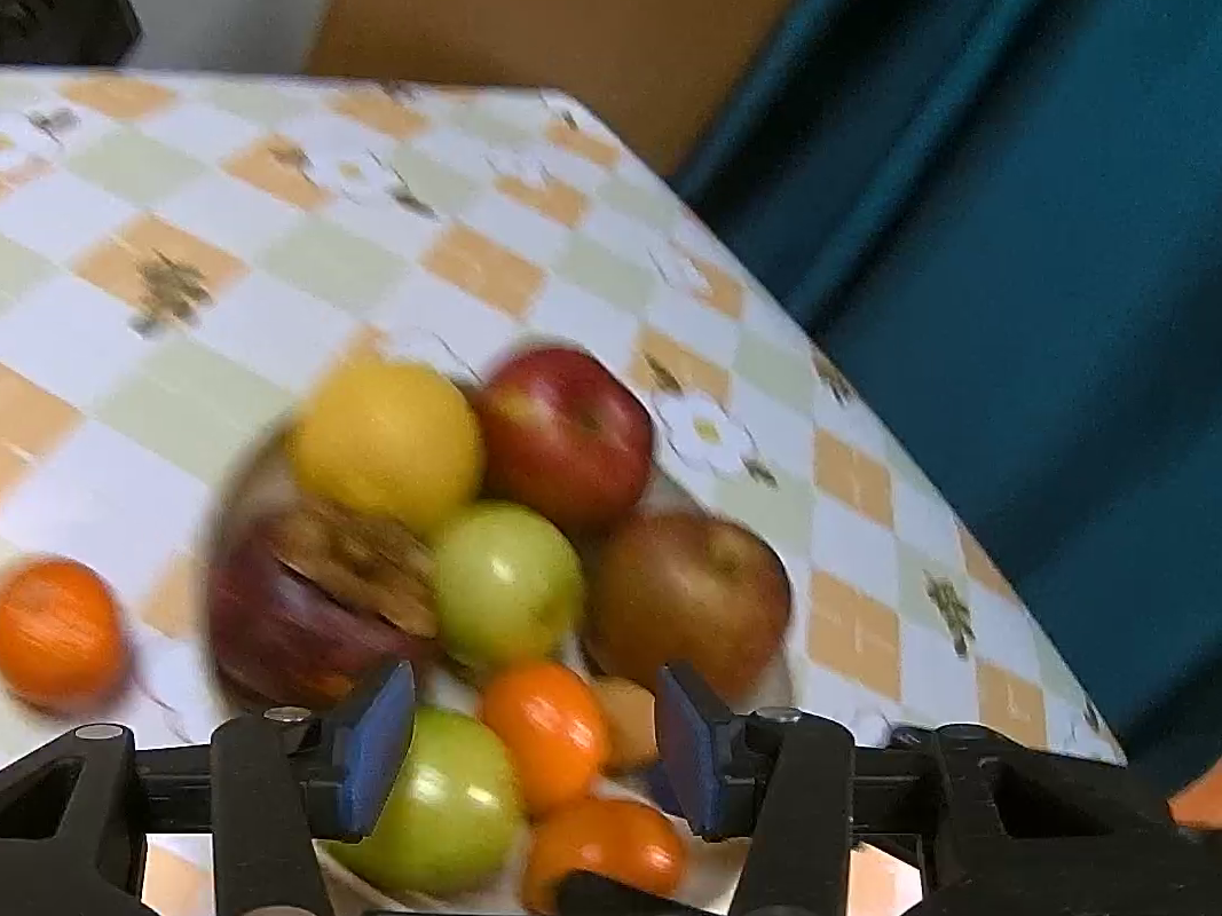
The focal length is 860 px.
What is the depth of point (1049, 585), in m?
0.452
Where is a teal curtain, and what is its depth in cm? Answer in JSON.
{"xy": [1120, 273], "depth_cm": 39.2}
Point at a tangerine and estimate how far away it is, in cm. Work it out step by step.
Pixel: (548, 731)
Endpoints: (518, 668), (582, 796)
Size in the image = √((582 - 518)² + (796 - 668)²) = 143 px
Physical size ≈ 3.7 cm
Distance from the camera = focal length × physical size / size in the image = 860 × 3.7 / 143 = 22.3 cm
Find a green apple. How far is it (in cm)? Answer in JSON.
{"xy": [444, 805], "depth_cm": 17.6}
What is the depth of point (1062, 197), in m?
0.412
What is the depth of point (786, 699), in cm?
26.8
